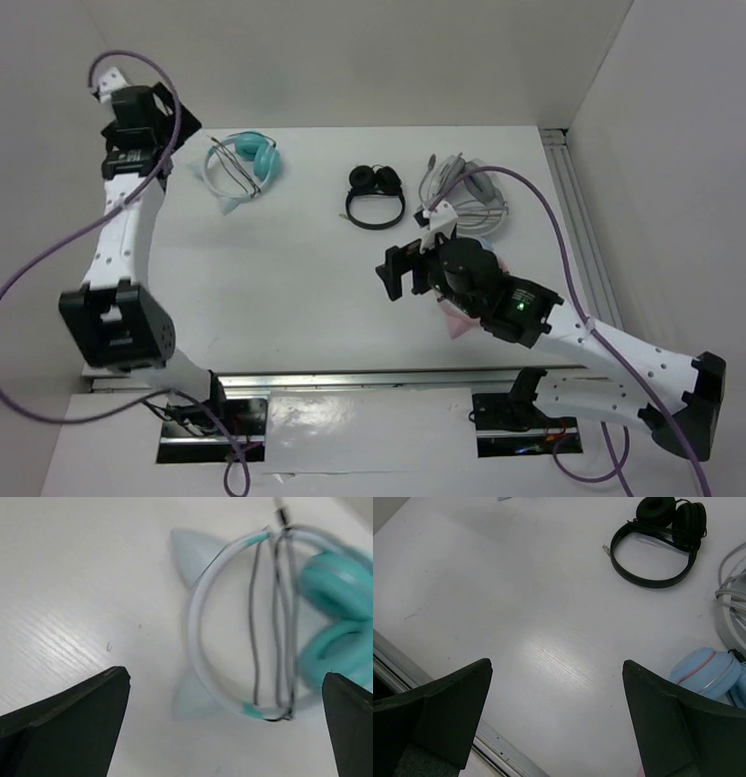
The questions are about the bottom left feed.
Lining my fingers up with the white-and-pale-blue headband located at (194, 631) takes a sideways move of 3.7 centimeters left.
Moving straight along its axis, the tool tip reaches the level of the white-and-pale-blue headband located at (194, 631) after 14.3 centimeters.
